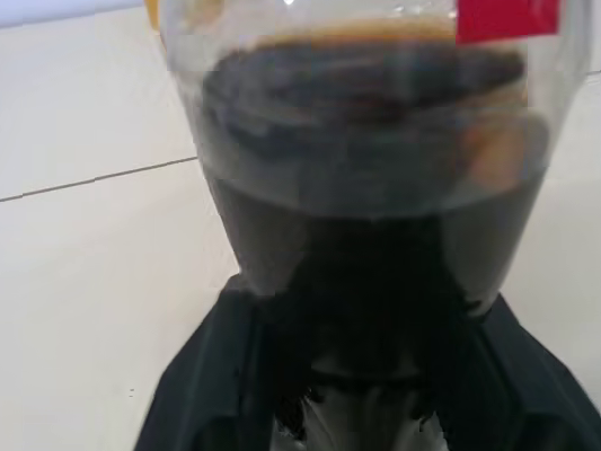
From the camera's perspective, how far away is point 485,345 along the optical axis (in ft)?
0.217

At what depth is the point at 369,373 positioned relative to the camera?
0.070 meters

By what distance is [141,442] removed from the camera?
0.202 ft

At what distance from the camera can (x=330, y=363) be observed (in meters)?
0.070

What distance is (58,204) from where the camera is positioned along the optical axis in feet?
0.694

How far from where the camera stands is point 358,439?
0.080m

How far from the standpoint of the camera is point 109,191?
0.710ft

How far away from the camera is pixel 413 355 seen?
6.9cm

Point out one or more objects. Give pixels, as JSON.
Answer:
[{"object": "dark drink", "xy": [368, 188]}]
